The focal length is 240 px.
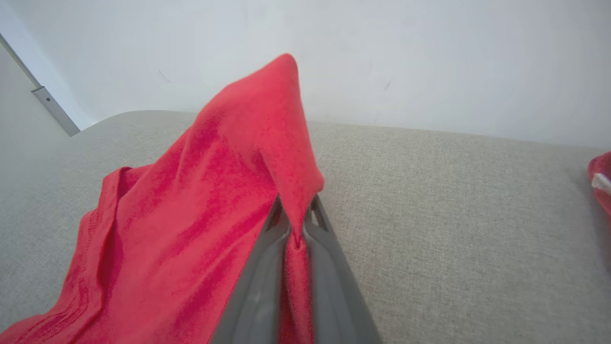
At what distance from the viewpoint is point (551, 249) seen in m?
0.137

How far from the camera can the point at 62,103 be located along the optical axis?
868 mm

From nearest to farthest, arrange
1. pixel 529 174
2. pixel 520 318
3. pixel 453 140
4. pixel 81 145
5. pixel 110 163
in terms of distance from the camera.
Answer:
pixel 520 318, pixel 529 174, pixel 453 140, pixel 110 163, pixel 81 145

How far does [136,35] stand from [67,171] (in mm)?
399

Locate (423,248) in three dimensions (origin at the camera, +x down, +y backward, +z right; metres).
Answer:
(0.037, -0.149, 0.075)

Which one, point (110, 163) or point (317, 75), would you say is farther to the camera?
point (317, 75)

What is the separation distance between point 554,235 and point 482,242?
1.87 inches

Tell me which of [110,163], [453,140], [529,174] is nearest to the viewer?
[529,174]

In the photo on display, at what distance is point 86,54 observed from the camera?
0.632m

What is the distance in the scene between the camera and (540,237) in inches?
5.64

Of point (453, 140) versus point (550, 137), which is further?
point (550, 137)

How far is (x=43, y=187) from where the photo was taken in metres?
0.291

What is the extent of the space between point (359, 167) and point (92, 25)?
77.8 centimetres

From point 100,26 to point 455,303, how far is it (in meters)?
0.861

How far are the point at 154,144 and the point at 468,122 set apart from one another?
1.545 feet

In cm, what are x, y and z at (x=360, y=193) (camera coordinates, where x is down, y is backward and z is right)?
(0.2, -19.2, 4.5)

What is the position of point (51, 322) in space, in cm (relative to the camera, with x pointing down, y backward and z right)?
(8.5, -13.9, -16.3)

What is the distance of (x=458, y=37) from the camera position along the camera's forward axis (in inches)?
12.01

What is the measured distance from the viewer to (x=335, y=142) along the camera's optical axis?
0.261 metres

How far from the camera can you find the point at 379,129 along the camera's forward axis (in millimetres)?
276

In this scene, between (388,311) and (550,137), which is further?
(550,137)

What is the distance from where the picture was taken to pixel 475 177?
190 mm

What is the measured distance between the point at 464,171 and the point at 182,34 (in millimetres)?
567
